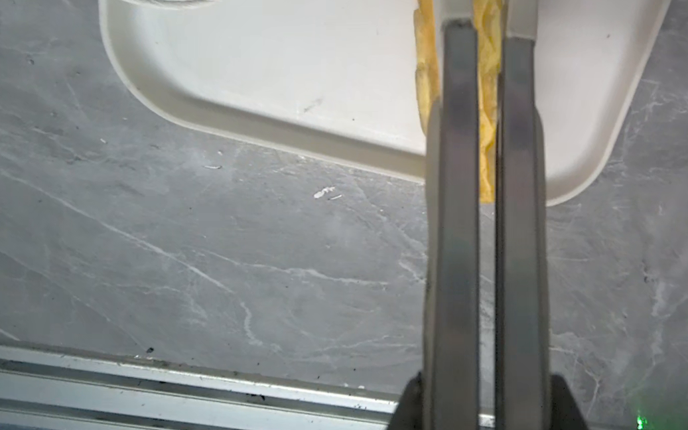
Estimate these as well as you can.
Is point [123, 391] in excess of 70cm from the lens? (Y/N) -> N
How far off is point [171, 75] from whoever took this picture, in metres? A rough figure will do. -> Roughly 0.22m
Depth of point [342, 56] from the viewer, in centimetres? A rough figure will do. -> Roughly 20cm
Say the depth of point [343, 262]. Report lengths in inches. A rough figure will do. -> Roughly 10in
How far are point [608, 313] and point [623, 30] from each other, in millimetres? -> Roughly 154mm
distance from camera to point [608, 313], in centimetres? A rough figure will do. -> Roughly 24cm
